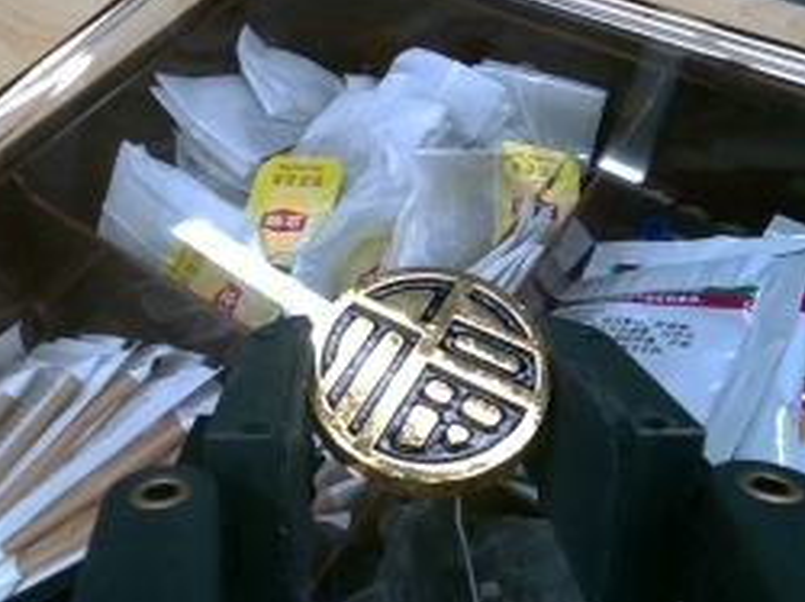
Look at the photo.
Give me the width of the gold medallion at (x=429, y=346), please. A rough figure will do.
approximately 3 cm

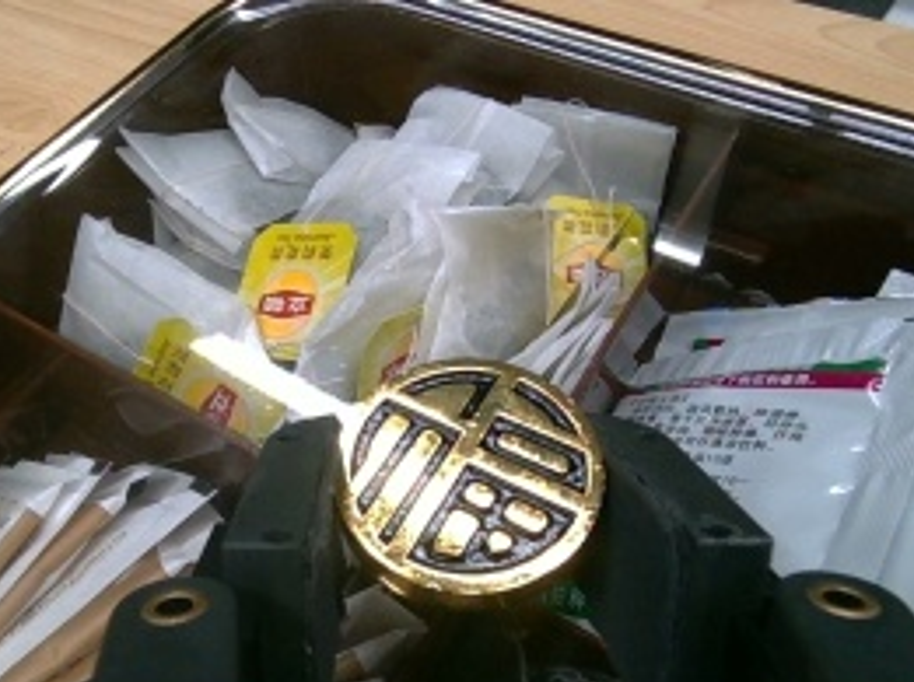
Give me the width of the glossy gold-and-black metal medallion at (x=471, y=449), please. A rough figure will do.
approximately 3 cm

